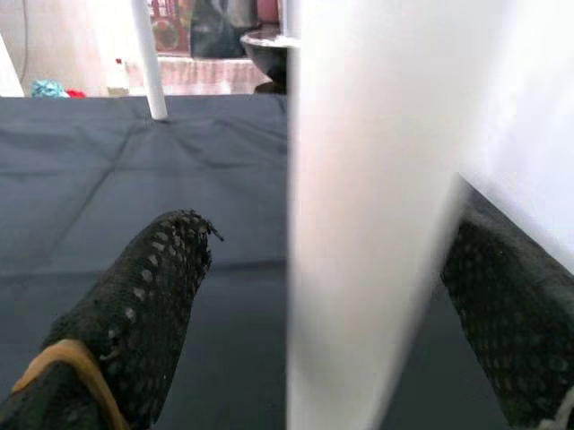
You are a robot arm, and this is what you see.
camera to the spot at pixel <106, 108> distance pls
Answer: about 63.0 centimetres
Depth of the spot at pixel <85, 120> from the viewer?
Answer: about 58.0 centimetres
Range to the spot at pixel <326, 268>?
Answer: about 7.3 centimetres
